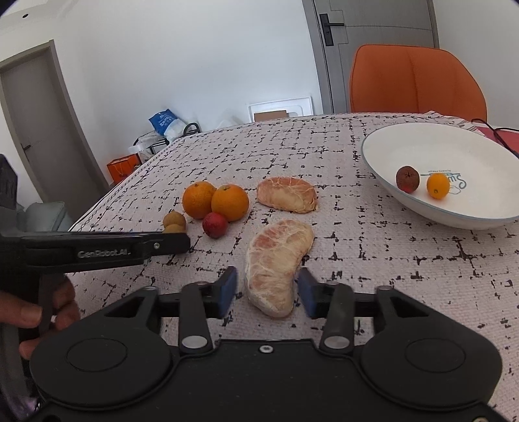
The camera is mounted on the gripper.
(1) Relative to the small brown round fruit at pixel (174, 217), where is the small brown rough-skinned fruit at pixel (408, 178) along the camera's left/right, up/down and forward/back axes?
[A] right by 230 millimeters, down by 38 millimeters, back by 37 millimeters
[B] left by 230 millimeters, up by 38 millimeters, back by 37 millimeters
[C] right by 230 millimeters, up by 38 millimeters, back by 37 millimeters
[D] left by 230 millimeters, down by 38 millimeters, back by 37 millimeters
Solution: C
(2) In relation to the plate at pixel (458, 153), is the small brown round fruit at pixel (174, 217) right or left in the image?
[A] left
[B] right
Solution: A
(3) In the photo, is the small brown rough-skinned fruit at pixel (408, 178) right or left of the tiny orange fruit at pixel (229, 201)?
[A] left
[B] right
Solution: B
